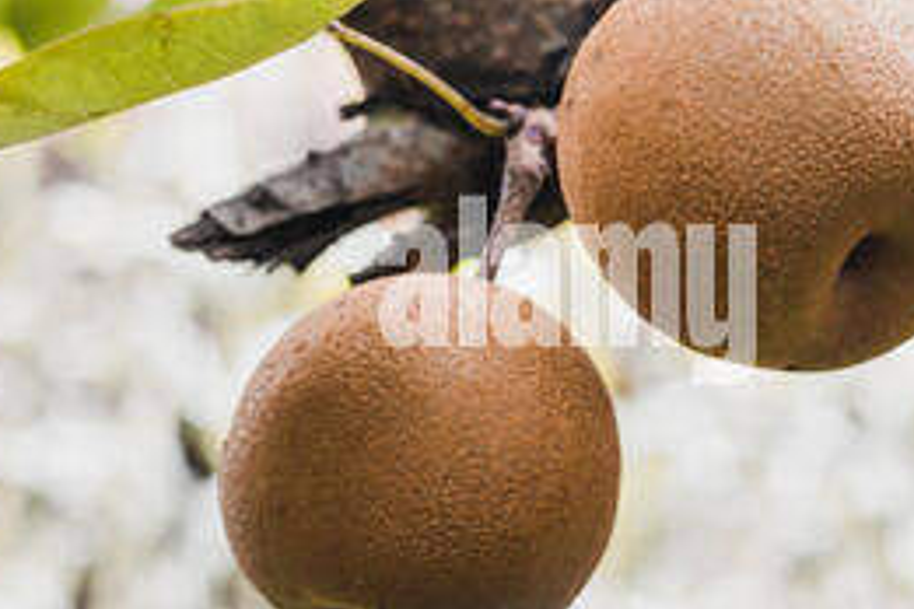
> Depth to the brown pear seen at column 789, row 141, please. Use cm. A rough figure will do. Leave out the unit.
39
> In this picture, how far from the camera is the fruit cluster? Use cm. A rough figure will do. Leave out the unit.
41
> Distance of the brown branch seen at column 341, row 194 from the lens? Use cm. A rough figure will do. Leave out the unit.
49
